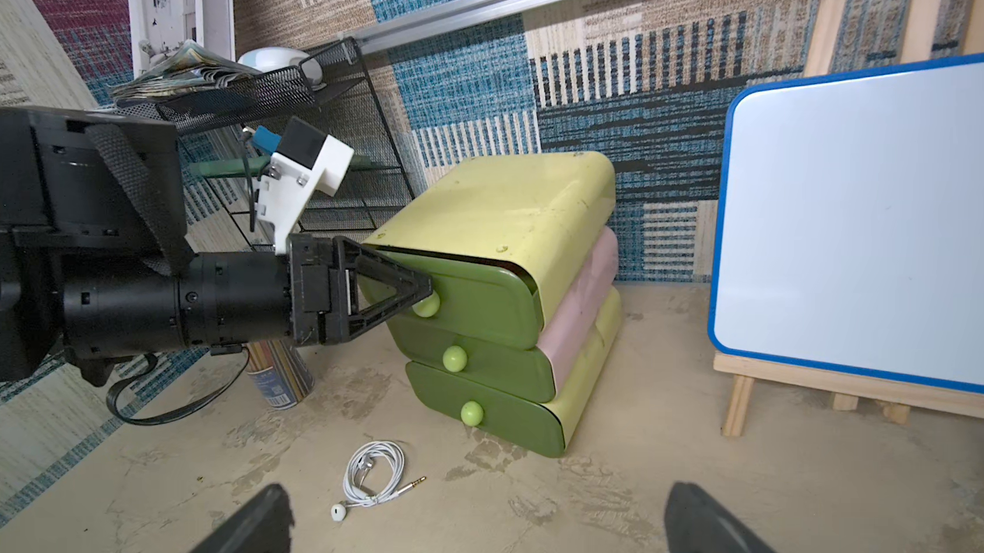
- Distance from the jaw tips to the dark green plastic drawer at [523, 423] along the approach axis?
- 23.5 cm
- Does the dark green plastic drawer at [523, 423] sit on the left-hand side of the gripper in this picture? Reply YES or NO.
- NO
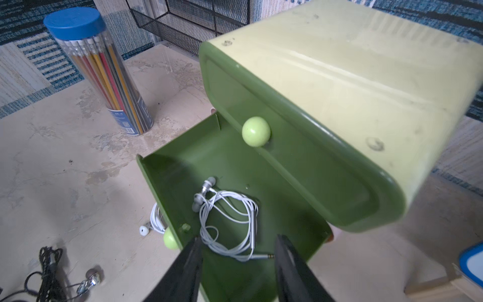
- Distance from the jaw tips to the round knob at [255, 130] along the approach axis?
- 6.8 cm
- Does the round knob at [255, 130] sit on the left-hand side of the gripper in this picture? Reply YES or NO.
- NO
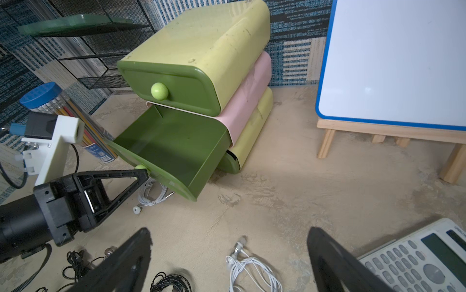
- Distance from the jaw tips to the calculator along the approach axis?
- 6.3 cm
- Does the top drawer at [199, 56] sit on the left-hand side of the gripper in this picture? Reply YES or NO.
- YES
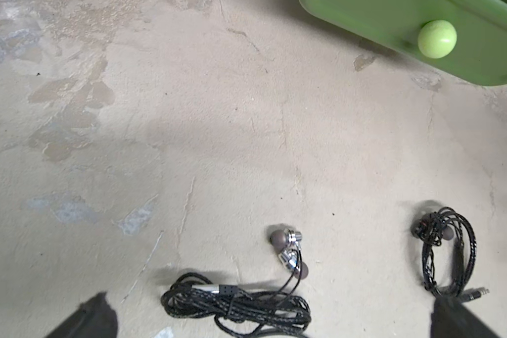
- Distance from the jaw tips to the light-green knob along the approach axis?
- 15.4 cm
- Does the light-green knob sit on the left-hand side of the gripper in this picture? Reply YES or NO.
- NO
